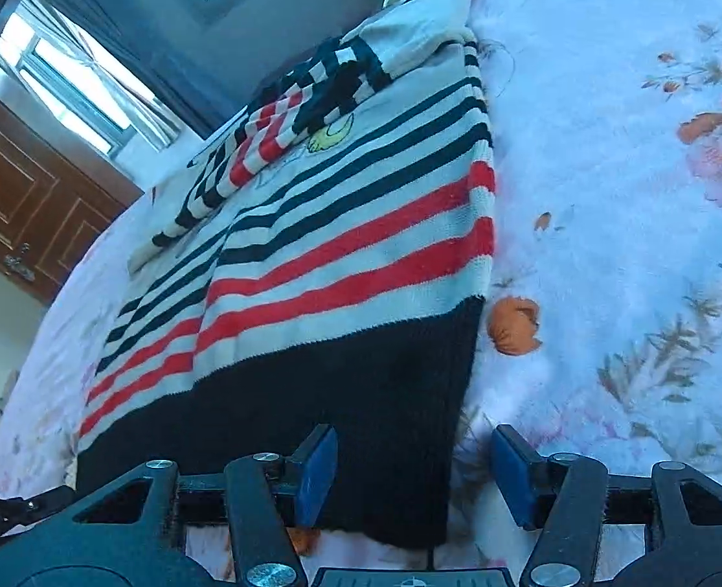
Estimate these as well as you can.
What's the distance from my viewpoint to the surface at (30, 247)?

It's roughly 203.0 centimeters from the lens.

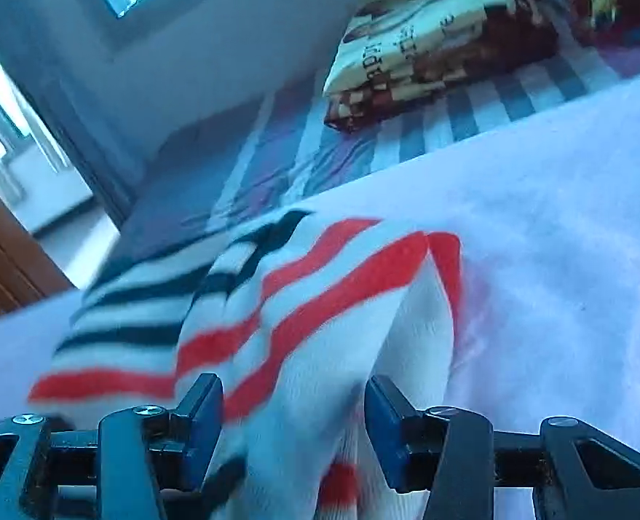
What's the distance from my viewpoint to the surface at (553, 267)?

It's roughly 20.2 centimeters from the lens.

